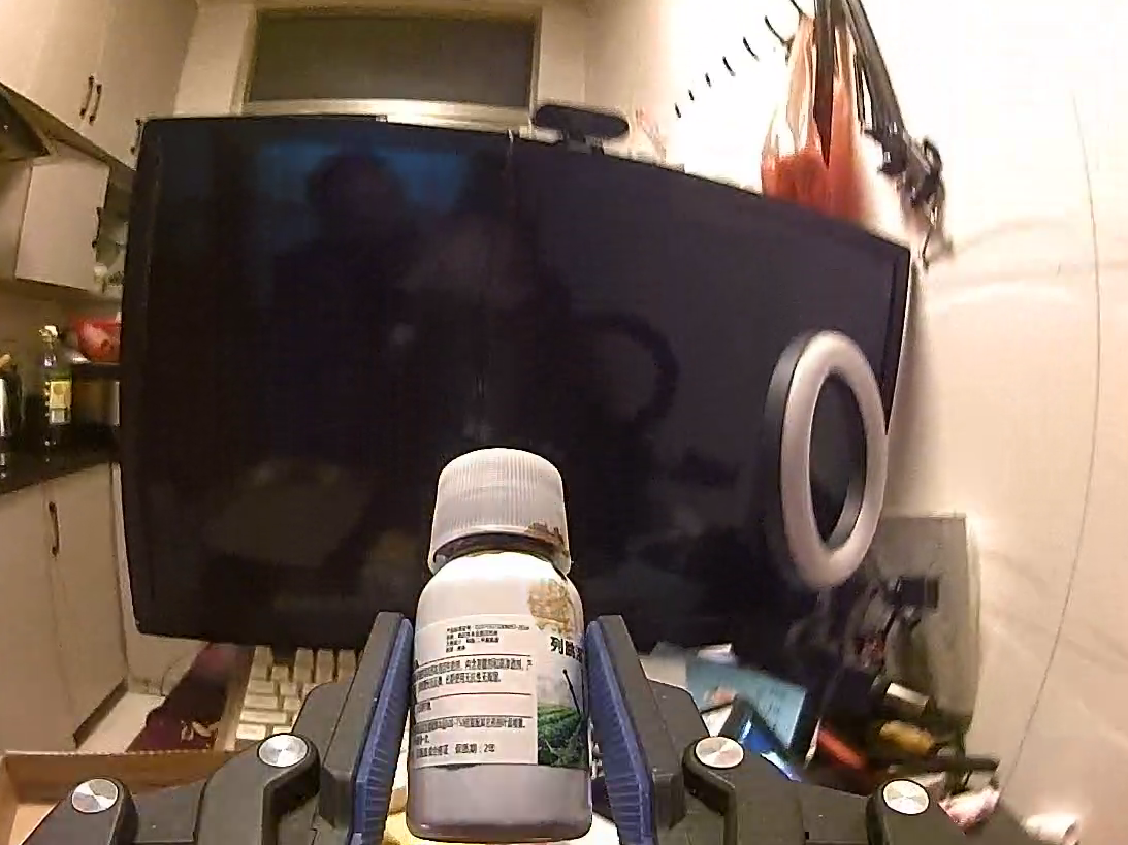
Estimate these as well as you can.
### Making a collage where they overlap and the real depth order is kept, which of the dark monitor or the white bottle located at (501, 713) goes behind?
the dark monitor

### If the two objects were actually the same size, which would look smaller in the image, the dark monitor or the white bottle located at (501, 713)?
the dark monitor

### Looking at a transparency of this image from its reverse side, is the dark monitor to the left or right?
right

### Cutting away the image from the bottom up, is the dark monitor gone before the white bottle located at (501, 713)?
no

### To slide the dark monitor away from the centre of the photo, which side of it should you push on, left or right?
right

